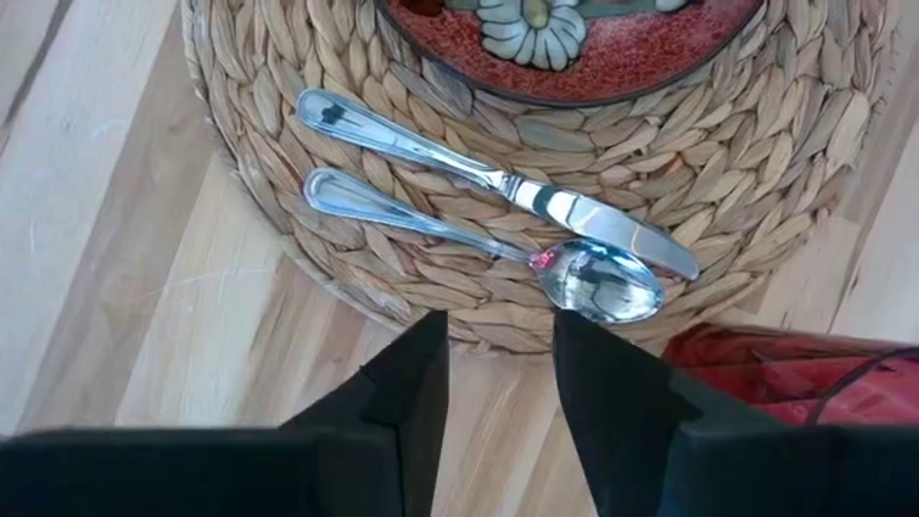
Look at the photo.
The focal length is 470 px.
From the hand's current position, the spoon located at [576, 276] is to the right.
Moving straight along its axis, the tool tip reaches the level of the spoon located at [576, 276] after ten centimetres.
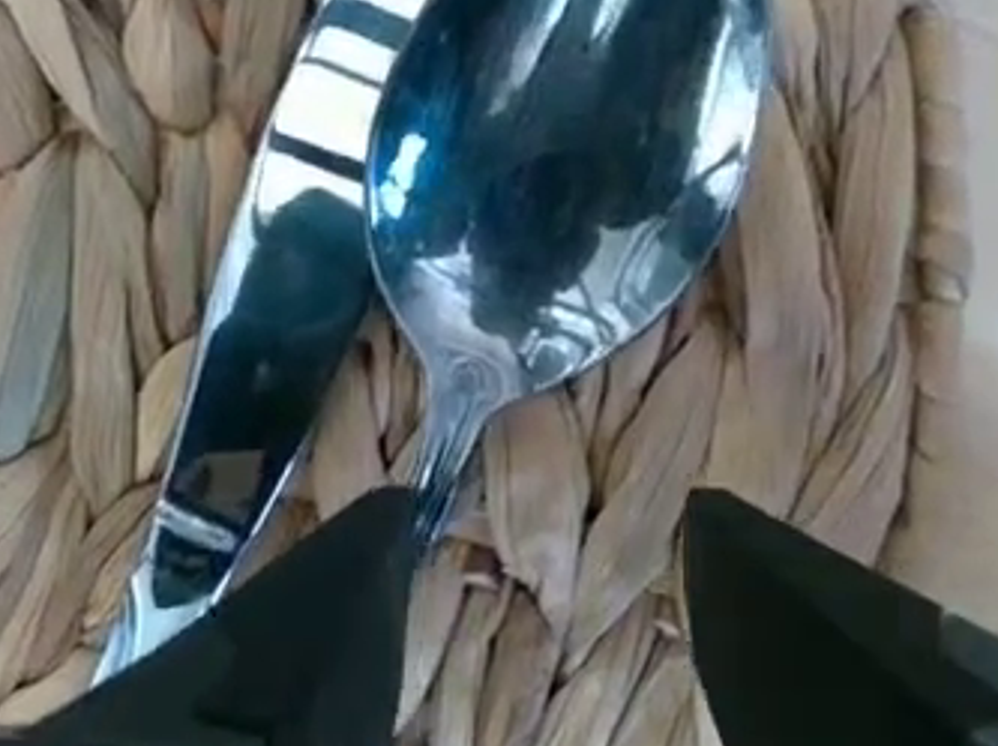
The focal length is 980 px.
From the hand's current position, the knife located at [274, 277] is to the left.
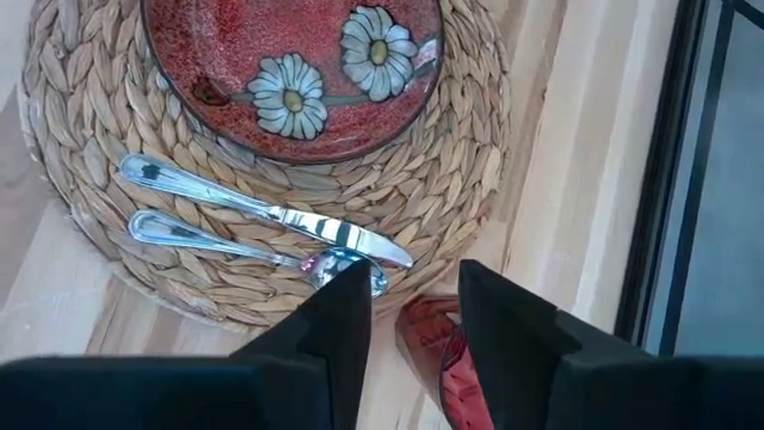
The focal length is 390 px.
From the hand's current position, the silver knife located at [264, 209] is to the left.
